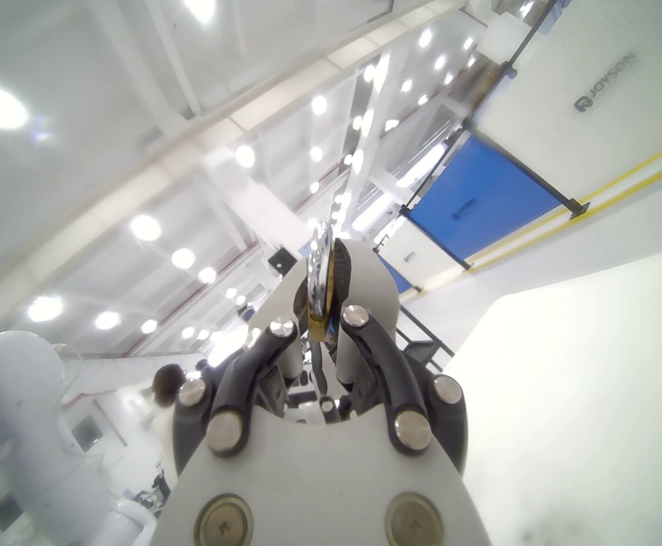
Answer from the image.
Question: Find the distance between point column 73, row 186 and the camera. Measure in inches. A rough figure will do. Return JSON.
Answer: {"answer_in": 113}

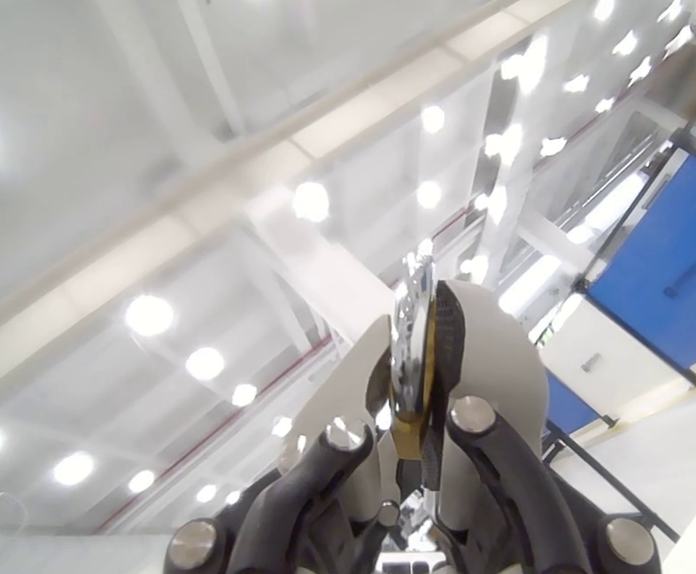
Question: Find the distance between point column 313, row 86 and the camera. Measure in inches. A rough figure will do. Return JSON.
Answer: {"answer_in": 165}

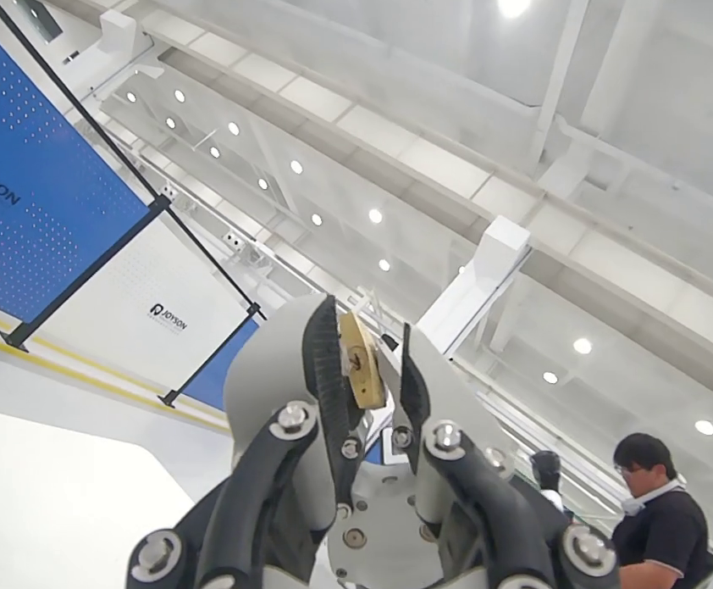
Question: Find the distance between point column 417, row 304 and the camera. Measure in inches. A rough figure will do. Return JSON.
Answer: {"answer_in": 290}

